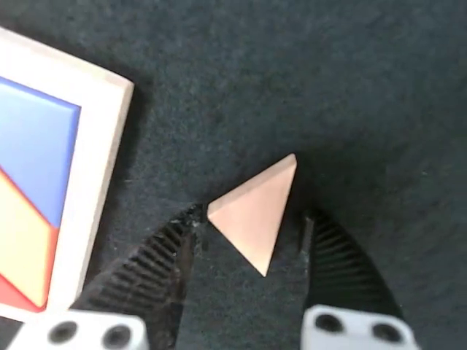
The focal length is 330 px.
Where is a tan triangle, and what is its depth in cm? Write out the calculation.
Position in the image: (246, 214)
Endpoints: (218, 198), (283, 216)
Span in pixels = sqrt((283 - 218)**2 + (216 - 198)**2) = 67 px
Physical span ~ 2.4 cm
Distance = focal length * physical span / span in pixels = 330 * 2.4 / 67 = 11.8 cm
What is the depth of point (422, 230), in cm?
11.7
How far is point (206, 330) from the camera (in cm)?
15.6
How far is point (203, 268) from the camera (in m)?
0.136
